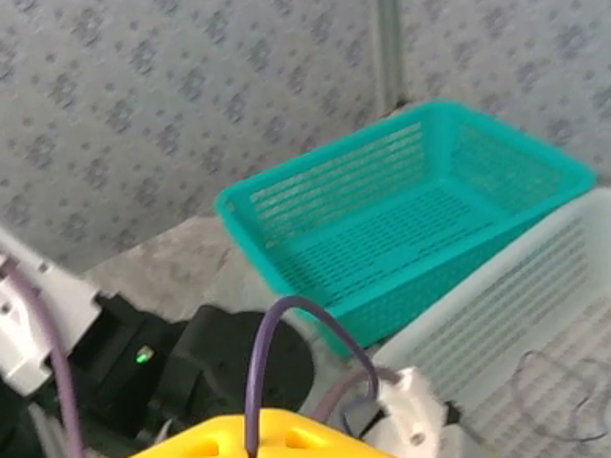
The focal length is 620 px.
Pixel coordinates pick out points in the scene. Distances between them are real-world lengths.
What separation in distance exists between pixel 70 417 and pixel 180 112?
0.61 meters

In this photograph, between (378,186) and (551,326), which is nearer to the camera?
(551,326)

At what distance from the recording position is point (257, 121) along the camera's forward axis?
95.9cm

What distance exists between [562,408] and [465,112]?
0.38 meters

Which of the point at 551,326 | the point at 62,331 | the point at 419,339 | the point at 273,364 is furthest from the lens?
the point at 551,326

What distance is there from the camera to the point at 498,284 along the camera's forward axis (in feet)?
1.95

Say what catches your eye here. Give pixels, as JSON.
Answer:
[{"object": "purple cable", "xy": [257, 376]}]

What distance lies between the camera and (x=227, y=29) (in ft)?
2.81

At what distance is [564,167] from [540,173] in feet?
0.11

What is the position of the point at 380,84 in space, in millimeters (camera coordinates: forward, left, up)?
(1075, -128, 251)

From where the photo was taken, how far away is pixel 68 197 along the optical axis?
32.49 inches

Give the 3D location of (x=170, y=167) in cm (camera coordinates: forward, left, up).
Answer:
(90.3, 20.1, 9.2)

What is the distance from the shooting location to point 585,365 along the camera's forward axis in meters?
0.60

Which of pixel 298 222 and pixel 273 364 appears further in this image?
pixel 298 222

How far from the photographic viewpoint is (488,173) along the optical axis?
0.79m

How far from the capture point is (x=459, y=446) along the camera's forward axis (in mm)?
302

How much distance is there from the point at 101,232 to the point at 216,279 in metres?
0.22

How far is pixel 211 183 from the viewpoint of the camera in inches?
37.93
